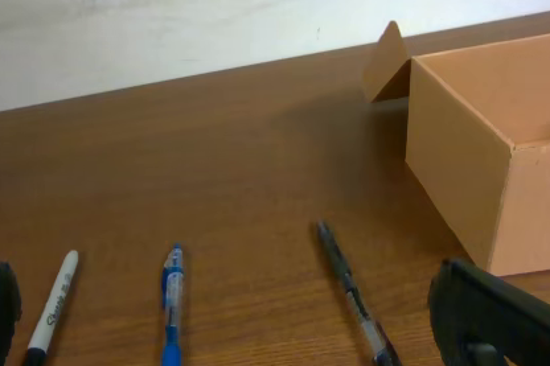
1. Give the distance from the end effector fingertips to the blue pen @ (173, 272).
around 226 mm
2. how far do I still have to push forward to be even with the marker @ (41, 336)
around 119 mm
3. sideways move needed to align with the marker @ (41, 336)?
left by 122 mm
